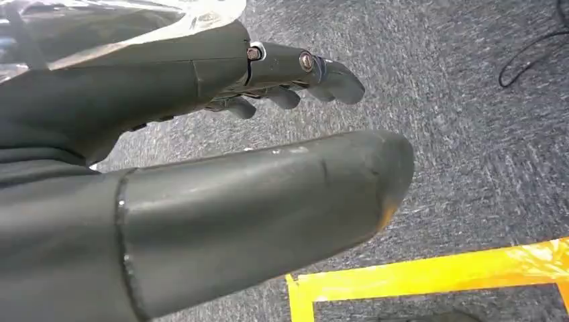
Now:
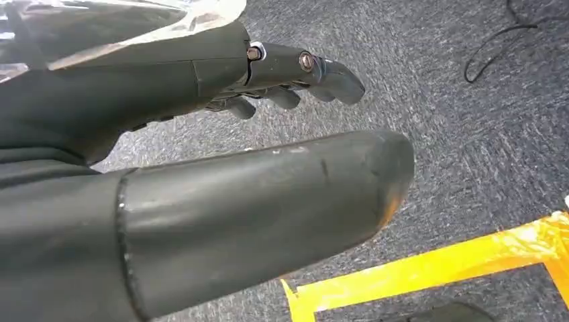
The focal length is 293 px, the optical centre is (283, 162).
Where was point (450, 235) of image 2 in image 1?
[461, 243]
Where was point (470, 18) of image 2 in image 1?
[514, 16]
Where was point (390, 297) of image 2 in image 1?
[391, 297]
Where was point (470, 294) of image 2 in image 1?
[474, 305]
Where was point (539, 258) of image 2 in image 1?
[552, 278]
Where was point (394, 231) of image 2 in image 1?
[403, 232]
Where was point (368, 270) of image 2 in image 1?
[372, 267]
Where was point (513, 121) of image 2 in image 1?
[545, 133]
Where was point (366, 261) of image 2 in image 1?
[371, 258]
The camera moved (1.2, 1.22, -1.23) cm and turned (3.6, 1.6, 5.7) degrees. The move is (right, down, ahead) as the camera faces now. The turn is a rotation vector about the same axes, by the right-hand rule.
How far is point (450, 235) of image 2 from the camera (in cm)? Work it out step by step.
Same point in image 1: (461, 243)
Lens distortion: small
Corrected for the turn = (461, 243) rotated by (-3.6, -1.6, -5.7) degrees = (461, 244)
Disparity in x = 461 - 450 = 11 px
Pixels from centre = 461 - 283 = 178 px
Depth = (focal length × move right - pixels from centre × move ahead) / disparity = (293 × 1.2 - 178 × (-1.23)) / 11 = (351.6 - (-218.94)) / 11 = 570.54 / 11 = 51.9 cm
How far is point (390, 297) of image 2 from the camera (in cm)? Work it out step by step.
Same point in image 1: (391, 297)
Lens distortion: small
Corrected for the turn = (391, 297) rotated by (-3.6, -1.6, -5.7) degrees = (399, 307)
Disparity in y = 307 - 297 = 10 px
Pixels from centre = 307 - 162 = 145 px
Depth = (focal length × move down - pixels from centre × move ahead) / disparity = (293 × 1.22 - 145 × (-1.23)) / 10 = (357.46 - (-178.35)) / 10 = 535.81 / 10 = 53.6 cm
